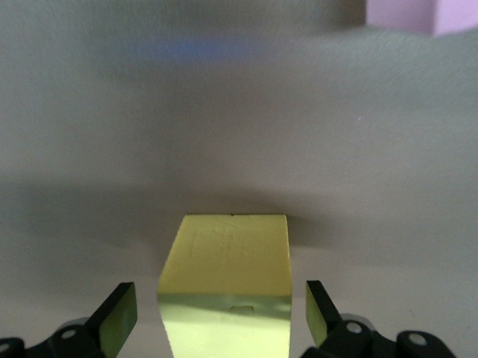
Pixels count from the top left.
Is the gap between the gripper fingertips and the pink block near (421, 15) larger than 6.9 centimetres, measured in a straight line? Reply YES or NO. YES
Is the yellow block near (228, 261) to the left or right of the pink block near (421, 15) in the image? Left
Seen from the camera, does the pink block near (421, 15) appear closer or farther than the yellow block near (228, 261)? Closer
To drag the pink block near (421, 15) across to the yellow block near (228, 261), does it go up or down in the image? Down
